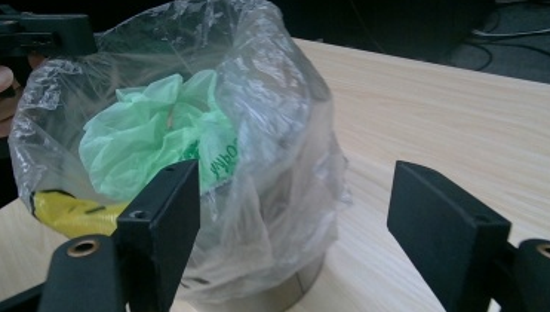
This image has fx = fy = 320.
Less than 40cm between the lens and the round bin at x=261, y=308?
Yes.

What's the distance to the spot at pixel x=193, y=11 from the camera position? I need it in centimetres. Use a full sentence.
From the lens, the spot at pixel x=193, y=11 is about 23.6cm away.

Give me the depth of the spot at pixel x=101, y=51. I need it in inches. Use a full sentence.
In this image, the depth of the spot at pixel x=101, y=51 is roughly 8.7in.

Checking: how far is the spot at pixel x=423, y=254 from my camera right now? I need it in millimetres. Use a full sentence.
The range from the camera to the spot at pixel x=423, y=254 is 85mm.

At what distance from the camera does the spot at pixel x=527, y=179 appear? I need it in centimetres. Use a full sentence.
From the viewpoint of this photo, the spot at pixel x=527, y=179 is 29.7cm away.

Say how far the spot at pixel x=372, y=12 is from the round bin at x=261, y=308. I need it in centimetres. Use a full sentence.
The spot at pixel x=372, y=12 and the round bin at x=261, y=308 sit about 149.3cm from each other.

